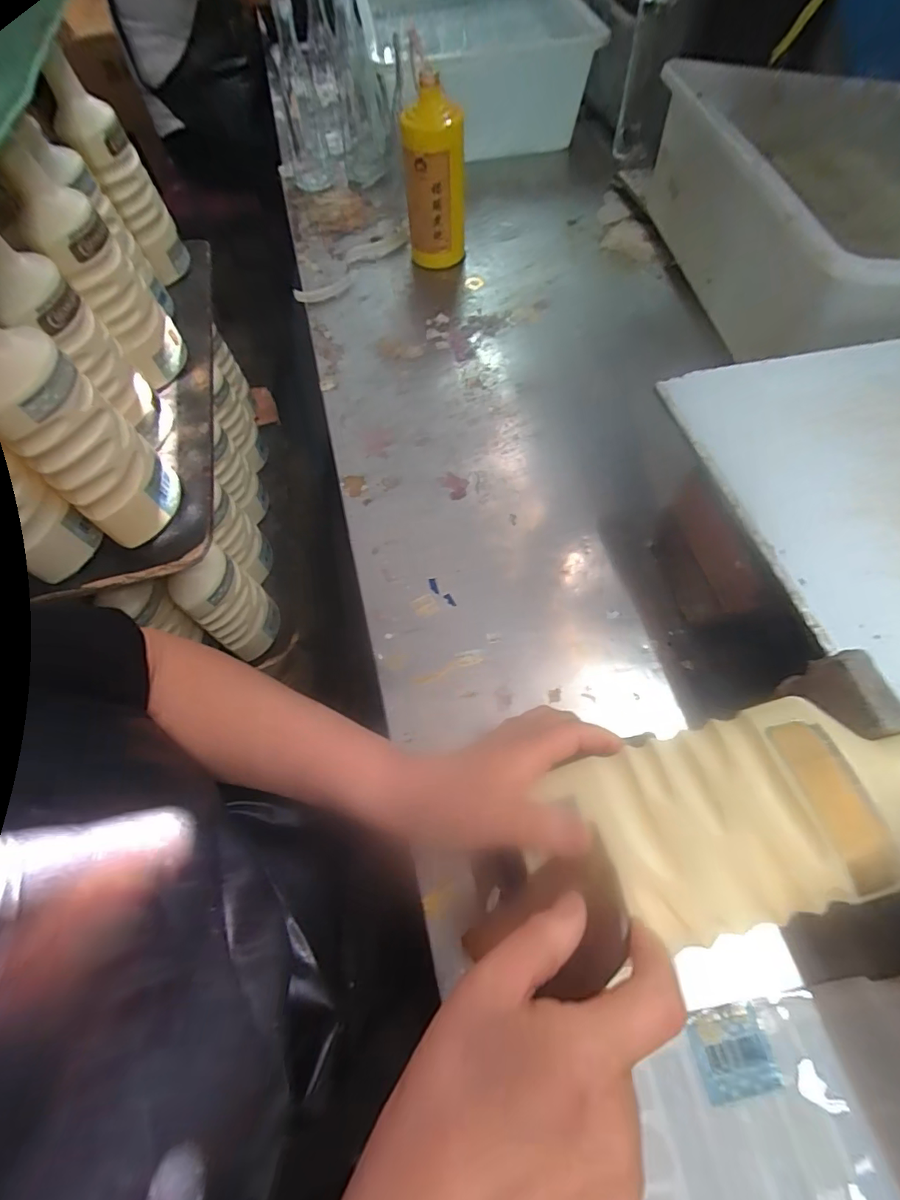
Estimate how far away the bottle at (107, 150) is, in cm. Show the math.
Edge pixels: (43, 66), (188, 271)
Actual size: about 28.0 cm
Size in the image = sqrt((188 - 43)^2 + (271 - 66)^2) = 251 px
Focal length: about 490 px
Distance = focal length * actual size / size in the image = 490 * 28.0 / 251 = 54.7 cm
